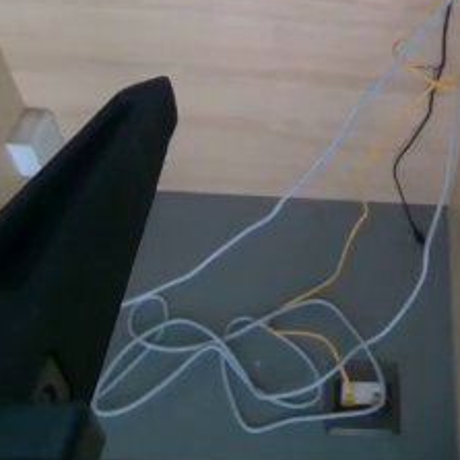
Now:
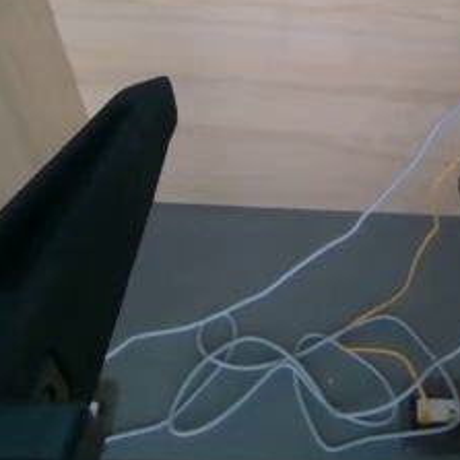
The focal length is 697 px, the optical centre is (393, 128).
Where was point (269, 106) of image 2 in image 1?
[200, 89]
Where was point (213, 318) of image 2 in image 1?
[141, 300]
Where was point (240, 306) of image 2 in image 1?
[166, 287]
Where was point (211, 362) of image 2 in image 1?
[139, 343]
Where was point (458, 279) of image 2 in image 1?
[393, 265]
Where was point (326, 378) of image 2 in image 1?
[253, 360]
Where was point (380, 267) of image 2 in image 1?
[315, 252]
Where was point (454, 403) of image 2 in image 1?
[379, 386]
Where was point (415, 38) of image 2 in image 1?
[337, 21]
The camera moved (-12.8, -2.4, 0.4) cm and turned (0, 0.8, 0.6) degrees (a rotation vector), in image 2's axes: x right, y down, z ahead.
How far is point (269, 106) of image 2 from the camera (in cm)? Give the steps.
Same point in image 1: (200, 89)
Lens distortion: small
With the camera's turn undone = (200, 89) rotated by (0, -0.8, -0.6) degrees = (189, 91)
Shift in x = 189 - 269 = -80 px
Pixels from centre = 189 - 393 = -204 px
Depth = (focal length * move right - pixels from centre * move ahead) / shift = (697 * (-12.8) - (-204) * 0.4) / (-80) = (-8921.6 - (-81.6)) / (-80) = -8840 / (-80) = 110.5 cm
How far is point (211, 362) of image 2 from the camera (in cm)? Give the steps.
Same point in image 1: (139, 343)
Lens distortion: small
With the camera's turn undone = (139, 343) rotated by (0, -0.8, -0.6) degrees = (130, 347)
Shift in x = 130 - 211 = -81 px
Pixels from centre = 130 - 393 = -263 px
Depth = (focal length * move right - pixels from centre * move ahead) / shift = (697 * (-12.8) - (-263) * 0.4) / (-81) = (-8921.6 - (-105.2)) / (-81) = -8816.4 / (-81) = 108.8 cm
